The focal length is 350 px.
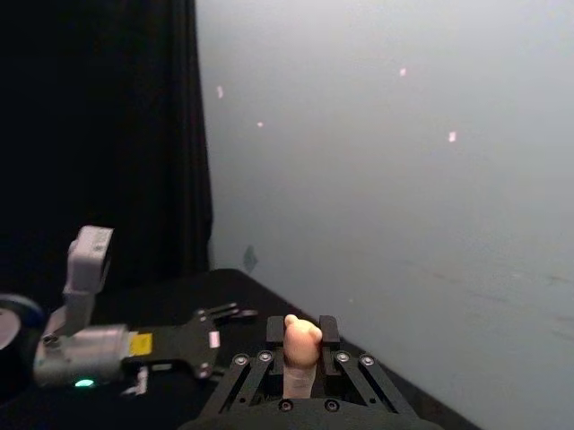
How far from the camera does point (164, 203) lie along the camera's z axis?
0.978 meters

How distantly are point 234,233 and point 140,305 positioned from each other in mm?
289

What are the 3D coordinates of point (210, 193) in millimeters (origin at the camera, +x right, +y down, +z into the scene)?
(-211, -63, 996)

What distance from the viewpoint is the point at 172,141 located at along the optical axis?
0.956 metres

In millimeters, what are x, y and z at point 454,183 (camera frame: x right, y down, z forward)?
(210, -40, 437)

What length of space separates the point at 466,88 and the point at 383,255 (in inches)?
10.11

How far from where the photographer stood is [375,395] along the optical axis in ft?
0.386

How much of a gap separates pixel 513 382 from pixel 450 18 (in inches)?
17.20

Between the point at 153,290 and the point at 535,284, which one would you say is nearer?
the point at 535,284

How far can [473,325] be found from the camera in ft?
1.452

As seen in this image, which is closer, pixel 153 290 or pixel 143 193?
pixel 153 290

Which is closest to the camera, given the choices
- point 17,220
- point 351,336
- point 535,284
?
point 535,284

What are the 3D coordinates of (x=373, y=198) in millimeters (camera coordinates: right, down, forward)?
(136, -26, 543)

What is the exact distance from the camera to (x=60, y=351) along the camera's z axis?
0.330m

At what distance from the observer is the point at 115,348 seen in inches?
13.78

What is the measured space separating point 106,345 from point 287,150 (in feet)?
1.534

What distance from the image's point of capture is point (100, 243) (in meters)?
0.281

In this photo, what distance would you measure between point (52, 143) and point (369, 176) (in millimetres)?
711

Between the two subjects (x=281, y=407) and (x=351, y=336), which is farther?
(x=351, y=336)

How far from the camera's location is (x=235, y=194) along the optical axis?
88.6cm

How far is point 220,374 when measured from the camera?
1.190 feet

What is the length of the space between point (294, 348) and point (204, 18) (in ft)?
3.120

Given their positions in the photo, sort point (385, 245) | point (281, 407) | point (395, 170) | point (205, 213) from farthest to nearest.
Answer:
point (205, 213) > point (385, 245) > point (395, 170) > point (281, 407)
